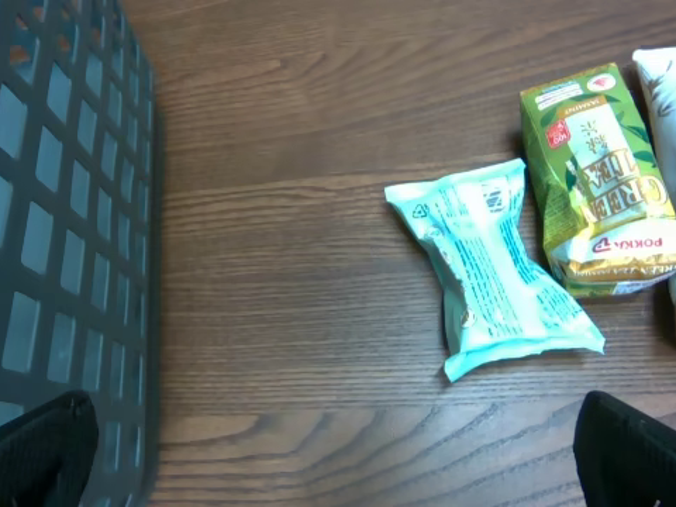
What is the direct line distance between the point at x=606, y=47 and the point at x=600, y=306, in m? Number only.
0.206

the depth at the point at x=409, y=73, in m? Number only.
0.362

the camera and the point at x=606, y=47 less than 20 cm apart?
No.

